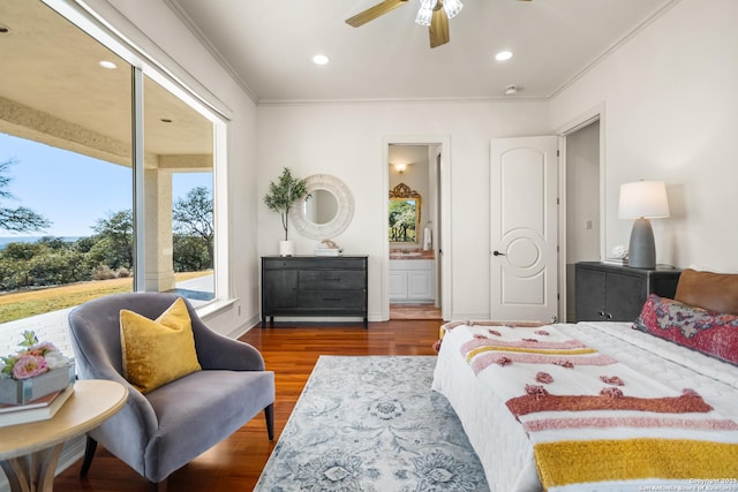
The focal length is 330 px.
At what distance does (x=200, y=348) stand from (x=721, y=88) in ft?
11.9

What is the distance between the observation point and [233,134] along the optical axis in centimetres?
362

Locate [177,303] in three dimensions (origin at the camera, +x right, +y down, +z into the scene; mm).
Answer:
(-1051, 316, 1826)

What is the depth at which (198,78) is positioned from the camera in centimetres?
286

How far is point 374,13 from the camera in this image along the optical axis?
84.4 inches

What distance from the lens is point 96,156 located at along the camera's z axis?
1987 millimetres

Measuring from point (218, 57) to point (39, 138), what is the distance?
78.6 inches

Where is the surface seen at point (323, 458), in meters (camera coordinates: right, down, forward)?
(-0.23, 1.06, 1.67)

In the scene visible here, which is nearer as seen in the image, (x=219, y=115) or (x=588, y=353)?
(x=588, y=353)

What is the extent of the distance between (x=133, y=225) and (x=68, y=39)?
107cm

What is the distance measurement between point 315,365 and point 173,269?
143 cm

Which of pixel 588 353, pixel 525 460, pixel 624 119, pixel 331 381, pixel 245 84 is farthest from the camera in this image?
pixel 245 84

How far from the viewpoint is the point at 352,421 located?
200cm

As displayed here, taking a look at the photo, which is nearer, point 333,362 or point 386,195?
point 333,362

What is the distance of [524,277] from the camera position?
418 centimetres

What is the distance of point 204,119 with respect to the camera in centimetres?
328

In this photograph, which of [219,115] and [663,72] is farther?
[219,115]

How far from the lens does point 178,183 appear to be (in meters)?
2.85

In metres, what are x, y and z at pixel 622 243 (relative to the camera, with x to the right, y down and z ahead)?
(2.34, -0.02, 3.08)

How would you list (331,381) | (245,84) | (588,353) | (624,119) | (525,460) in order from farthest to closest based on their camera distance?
(245,84) > (624,119) > (331,381) > (588,353) > (525,460)

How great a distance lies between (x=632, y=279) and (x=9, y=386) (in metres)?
3.29

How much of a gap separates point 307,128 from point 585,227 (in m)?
3.71

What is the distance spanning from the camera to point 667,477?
2.91 ft
